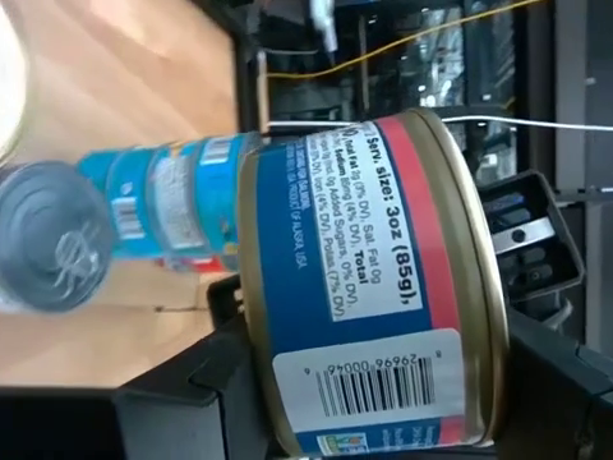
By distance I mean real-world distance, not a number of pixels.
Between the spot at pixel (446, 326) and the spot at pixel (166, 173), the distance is 23.6 cm.
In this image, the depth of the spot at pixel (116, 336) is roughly 39.9 cm.
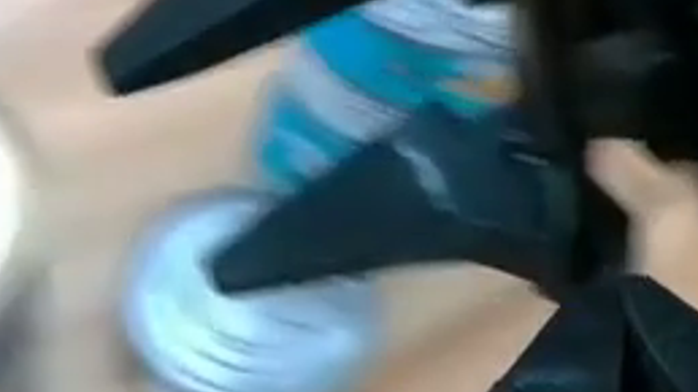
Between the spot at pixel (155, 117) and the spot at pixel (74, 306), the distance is 9.9 cm.
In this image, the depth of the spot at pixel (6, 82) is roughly 42.2 cm.
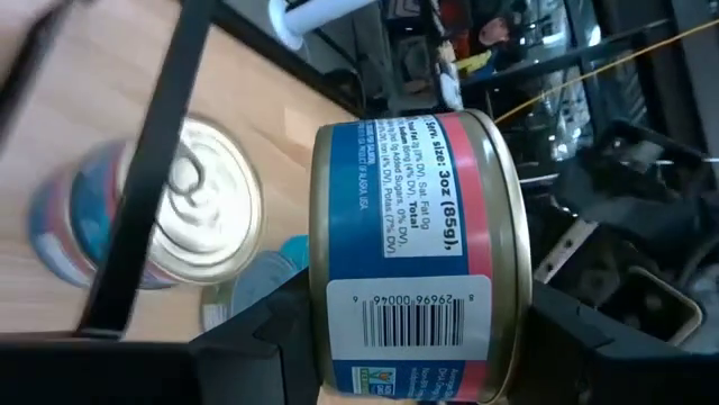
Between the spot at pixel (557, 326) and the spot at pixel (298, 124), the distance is 47.6 cm.
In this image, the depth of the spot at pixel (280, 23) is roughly 200.5 cm.
